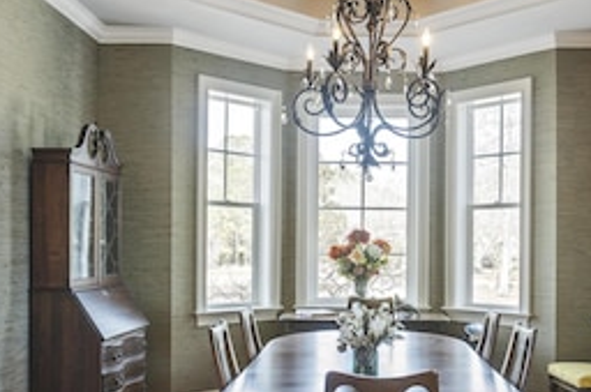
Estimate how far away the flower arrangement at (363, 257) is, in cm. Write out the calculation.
Edge pixels: (329, 246), (367, 292)
Physical size ~ 26.2 cm
Apparent size = sqrt((367 - 329)**2 + (292 - 246)**2) = 60 px
Focal length ~ 710 px
Depth = focal length * physical size / apparent size = 710 * 26.2 / 60 = 310.0 cm
